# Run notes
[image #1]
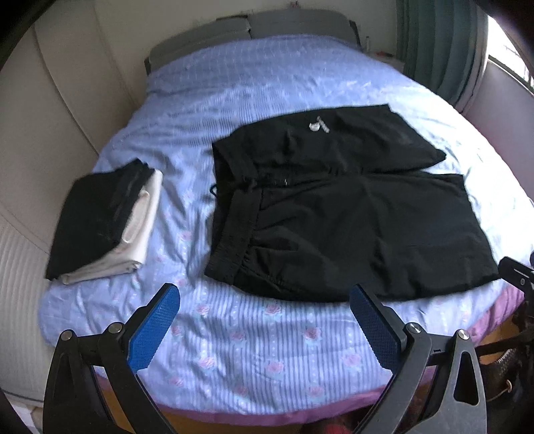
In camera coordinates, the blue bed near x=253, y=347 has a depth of 25.0 centimetres.
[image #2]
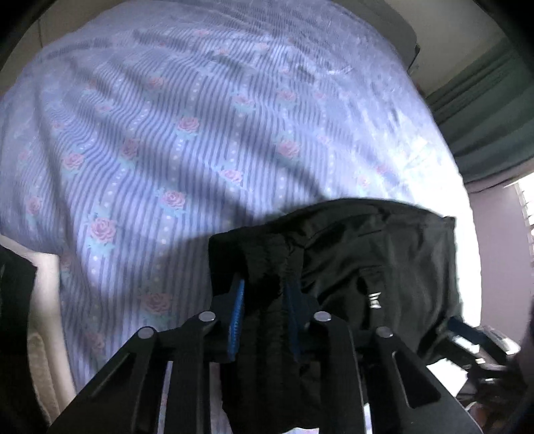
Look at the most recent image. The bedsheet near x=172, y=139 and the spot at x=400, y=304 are 31.2 centimetres apart.
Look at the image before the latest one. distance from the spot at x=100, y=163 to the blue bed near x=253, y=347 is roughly 87.0 centimetres
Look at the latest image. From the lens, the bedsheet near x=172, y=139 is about 16.3 centimetres away.
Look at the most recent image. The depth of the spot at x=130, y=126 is 15.0 centimetres.
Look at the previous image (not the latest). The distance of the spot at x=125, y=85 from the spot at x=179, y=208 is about 225.8 centimetres.
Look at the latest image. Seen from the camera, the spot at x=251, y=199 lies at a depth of 17.7 centimetres.
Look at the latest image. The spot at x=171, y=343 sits 6.4 centimetres from the camera.
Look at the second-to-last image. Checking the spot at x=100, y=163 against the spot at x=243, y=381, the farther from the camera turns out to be the spot at x=100, y=163.
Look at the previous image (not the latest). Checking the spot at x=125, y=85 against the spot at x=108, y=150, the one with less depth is the spot at x=108, y=150.
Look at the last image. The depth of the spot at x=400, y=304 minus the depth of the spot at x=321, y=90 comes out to -6.4 centimetres.
